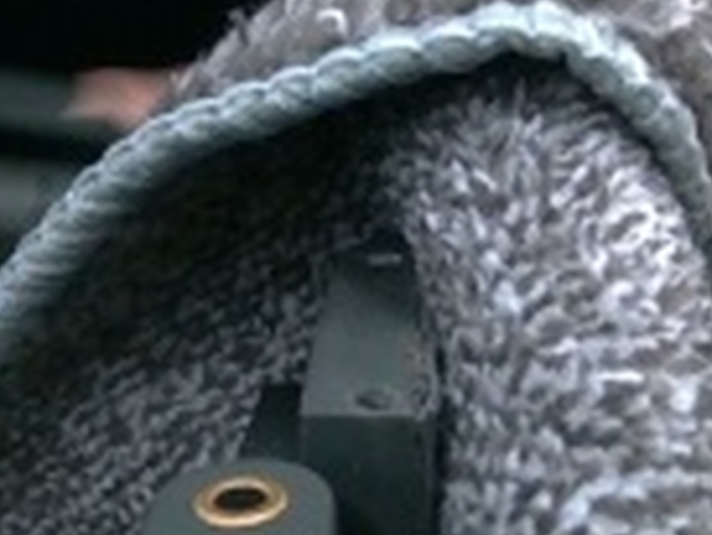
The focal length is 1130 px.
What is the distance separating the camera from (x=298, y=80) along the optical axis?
3.60 inches

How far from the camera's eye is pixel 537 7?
89mm

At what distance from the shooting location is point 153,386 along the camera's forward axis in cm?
10.5

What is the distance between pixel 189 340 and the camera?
0.104 metres

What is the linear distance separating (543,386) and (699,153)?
0.085ft

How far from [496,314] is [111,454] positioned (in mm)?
44

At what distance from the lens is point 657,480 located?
0.230ft

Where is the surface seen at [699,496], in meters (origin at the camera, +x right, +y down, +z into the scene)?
(0.022, 0.014, 0.070)

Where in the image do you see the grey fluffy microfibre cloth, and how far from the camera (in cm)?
(610, 153), 8.5 cm

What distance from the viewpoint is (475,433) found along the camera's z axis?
0.252 ft

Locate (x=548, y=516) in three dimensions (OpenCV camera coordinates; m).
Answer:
(0.012, 0.016, 0.071)

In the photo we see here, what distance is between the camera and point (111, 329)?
105 mm

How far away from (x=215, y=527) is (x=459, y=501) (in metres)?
0.017

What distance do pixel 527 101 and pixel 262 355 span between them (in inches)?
1.29

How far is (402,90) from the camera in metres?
0.093
